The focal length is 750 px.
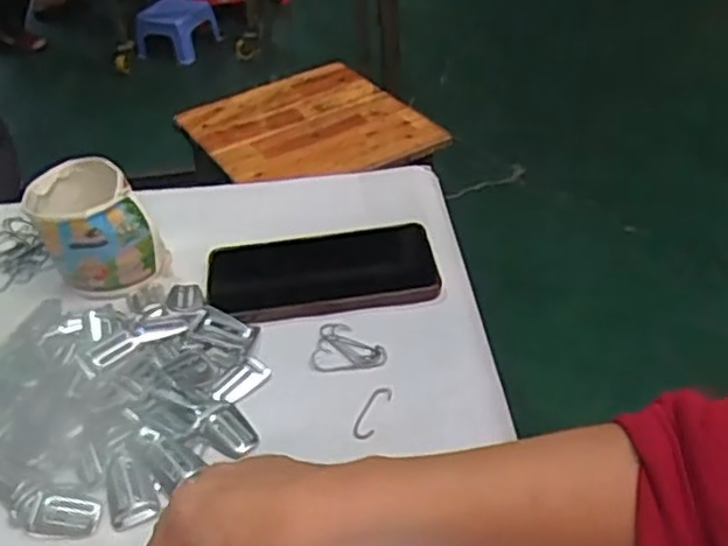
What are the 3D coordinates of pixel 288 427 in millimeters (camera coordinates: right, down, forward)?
(-46, 95, 459)

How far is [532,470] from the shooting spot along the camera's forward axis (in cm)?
29.8

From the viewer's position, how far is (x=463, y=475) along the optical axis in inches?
11.78

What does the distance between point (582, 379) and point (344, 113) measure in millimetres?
701

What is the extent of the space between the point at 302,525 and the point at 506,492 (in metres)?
0.08

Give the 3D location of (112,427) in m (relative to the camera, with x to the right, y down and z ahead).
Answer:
(-0.156, 0.096, 0.459)

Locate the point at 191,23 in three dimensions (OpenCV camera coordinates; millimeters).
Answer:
(-627, -908, 2712)

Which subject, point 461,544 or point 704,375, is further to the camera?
point 704,375

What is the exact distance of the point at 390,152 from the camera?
40.32 inches

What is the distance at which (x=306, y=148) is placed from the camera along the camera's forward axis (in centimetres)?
104.1

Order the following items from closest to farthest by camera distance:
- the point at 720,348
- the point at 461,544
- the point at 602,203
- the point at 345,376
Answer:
the point at 461,544 → the point at 345,376 → the point at 720,348 → the point at 602,203

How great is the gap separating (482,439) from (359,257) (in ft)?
0.61

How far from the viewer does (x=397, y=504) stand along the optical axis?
0.955 ft

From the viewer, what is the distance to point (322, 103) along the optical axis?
1.12m

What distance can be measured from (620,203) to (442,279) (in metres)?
1.46

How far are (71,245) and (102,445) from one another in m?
0.15

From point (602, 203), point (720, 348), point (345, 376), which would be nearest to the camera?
point (345, 376)

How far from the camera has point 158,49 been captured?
105.99 inches

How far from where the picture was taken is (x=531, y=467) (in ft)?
0.98

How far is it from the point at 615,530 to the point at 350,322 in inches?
10.55

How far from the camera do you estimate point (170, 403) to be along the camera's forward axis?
47.0 cm

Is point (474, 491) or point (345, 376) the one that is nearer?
point (474, 491)

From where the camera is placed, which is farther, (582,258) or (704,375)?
(582,258)
